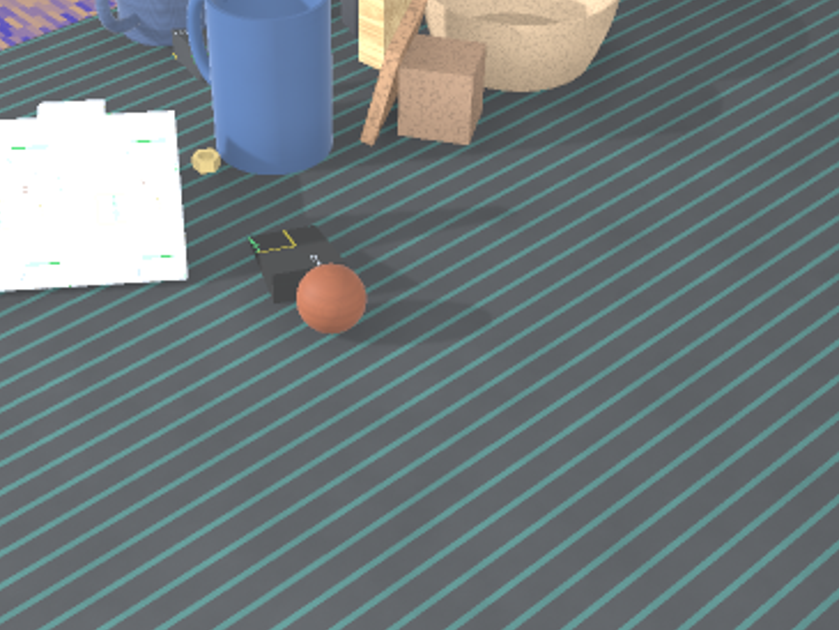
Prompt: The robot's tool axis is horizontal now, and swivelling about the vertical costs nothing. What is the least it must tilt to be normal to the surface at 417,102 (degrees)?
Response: 0 degrees.

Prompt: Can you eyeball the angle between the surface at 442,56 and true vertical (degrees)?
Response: 90 degrees.

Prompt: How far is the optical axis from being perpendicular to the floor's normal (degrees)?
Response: 39 degrees.

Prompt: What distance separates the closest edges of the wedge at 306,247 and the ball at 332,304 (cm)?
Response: 1 centimetre.

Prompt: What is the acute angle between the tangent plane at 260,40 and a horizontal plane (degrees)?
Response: 90 degrees.

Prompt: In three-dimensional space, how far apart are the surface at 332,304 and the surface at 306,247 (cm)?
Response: 8 centimetres.

